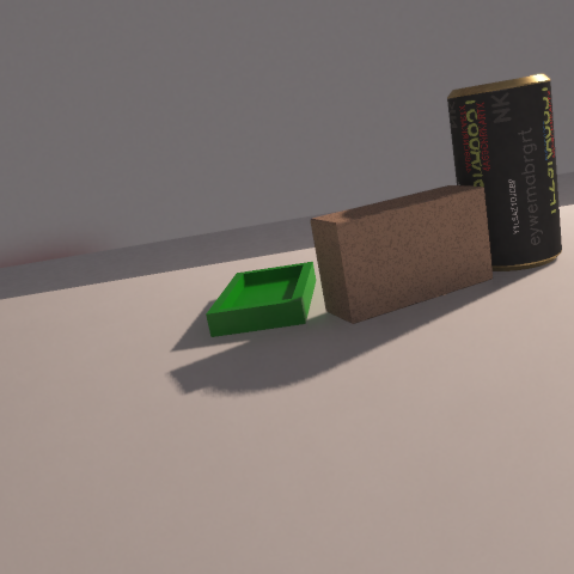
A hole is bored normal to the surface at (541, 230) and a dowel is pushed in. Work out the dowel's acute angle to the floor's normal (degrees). 90°.
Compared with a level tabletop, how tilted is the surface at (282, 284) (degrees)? 1°.
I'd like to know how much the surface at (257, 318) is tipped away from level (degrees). 90°.
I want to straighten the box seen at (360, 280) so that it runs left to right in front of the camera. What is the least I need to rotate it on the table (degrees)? 22°.
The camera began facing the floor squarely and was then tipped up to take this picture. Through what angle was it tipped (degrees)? 75°.
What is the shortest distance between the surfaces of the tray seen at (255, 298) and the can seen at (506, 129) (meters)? 0.111 m.
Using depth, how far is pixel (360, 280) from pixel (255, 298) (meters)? 0.100 m.
